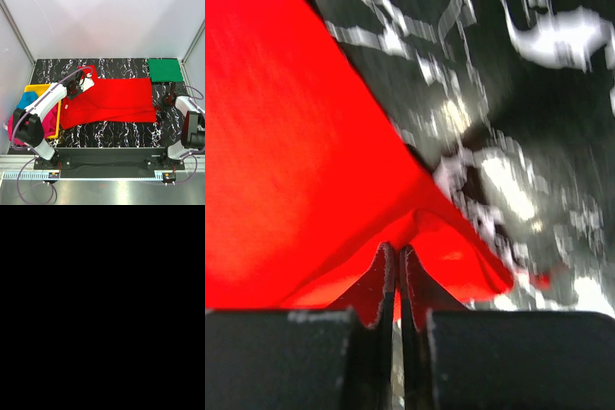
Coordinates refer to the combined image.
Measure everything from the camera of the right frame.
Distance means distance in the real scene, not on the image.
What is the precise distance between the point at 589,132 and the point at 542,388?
133 mm

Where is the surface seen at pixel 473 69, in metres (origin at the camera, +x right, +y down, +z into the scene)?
(0.027, -0.058, 0.143)

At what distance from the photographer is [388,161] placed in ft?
0.62

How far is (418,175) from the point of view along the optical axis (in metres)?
0.18

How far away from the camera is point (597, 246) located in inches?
6.53

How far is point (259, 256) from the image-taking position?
316mm

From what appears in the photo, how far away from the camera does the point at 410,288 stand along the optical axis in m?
0.09

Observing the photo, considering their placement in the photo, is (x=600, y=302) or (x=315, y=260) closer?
(x=600, y=302)

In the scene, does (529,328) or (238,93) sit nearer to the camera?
(529,328)

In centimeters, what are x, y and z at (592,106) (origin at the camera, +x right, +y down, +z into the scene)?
(7.2, -3.9, 13.3)

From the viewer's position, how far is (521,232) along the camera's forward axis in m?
0.18

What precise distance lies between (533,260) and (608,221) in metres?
0.04

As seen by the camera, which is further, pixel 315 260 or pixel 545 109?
pixel 315 260

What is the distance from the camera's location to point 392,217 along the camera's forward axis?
212 millimetres

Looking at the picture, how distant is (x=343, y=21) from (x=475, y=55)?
0.06 m

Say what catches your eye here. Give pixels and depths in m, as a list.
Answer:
- cloth [253, 153]: 0.239 m

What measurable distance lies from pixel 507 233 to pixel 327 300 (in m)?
0.17

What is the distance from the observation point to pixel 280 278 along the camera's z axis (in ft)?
1.03
